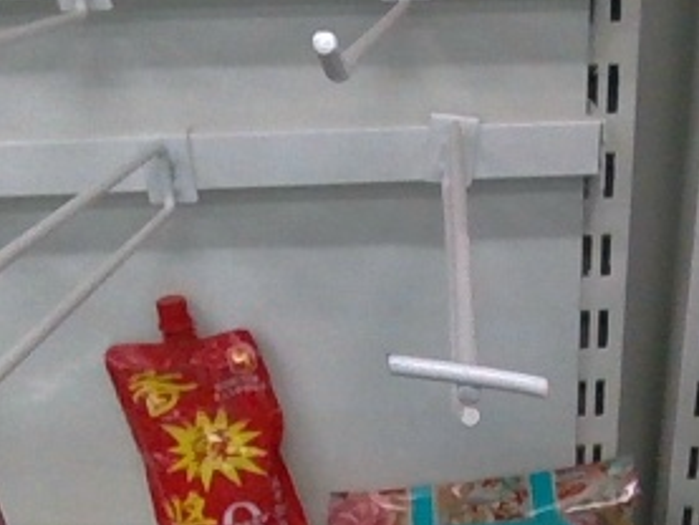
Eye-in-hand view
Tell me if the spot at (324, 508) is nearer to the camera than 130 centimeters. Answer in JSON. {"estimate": true}
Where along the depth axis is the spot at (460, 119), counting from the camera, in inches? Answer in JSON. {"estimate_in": 20.9}
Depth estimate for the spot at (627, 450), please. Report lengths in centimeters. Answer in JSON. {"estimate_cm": 66.5}
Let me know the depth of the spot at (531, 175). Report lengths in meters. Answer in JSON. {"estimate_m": 0.544}
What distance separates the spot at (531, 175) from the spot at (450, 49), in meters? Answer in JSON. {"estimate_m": 0.077}
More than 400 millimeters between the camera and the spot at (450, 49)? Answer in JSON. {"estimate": true}
